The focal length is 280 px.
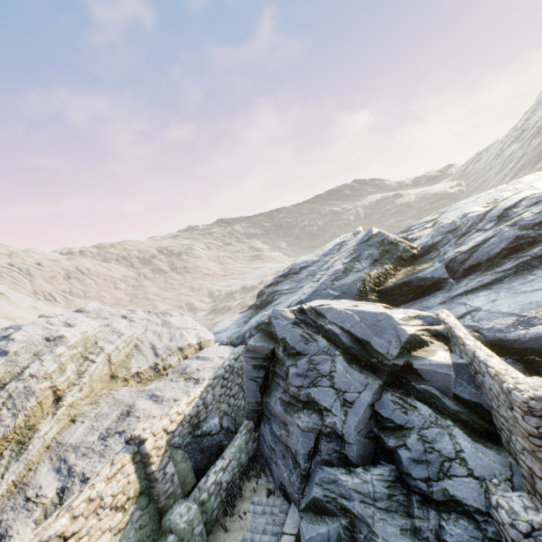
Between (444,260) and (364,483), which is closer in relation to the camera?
(364,483)

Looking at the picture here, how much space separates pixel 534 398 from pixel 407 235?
16.4 meters

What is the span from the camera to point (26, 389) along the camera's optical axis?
10427 mm

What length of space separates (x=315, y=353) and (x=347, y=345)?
1.04 m

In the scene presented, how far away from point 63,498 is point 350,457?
24.2 ft

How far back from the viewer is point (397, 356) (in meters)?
8.11

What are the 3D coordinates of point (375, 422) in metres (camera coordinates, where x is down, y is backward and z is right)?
(3.98, -7.34, 2.75)

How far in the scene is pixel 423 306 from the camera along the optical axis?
12660 mm

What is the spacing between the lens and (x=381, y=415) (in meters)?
7.35

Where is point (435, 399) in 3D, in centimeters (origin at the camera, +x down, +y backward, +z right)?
(344, -747, 439)

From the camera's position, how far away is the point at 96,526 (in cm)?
595

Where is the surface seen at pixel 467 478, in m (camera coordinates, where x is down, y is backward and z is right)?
(4.49, -6.05, 4.25)

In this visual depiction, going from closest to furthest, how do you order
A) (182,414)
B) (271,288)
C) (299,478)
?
(299,478) < (182,414) < (271,288)

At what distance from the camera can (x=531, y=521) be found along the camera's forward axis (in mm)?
4844

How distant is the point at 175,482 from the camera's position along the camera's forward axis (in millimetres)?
7681

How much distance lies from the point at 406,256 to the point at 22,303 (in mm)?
73742

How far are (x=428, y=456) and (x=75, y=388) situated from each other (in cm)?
1246

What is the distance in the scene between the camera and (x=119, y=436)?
353 inches

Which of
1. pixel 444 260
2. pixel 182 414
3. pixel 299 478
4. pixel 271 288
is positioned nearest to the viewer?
pixel 299 478

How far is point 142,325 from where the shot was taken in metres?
17.5

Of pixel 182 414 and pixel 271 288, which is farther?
pixel 271 288

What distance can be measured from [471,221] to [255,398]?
14.7 metres

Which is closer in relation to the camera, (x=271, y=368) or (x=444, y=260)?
(x=271, y=368)
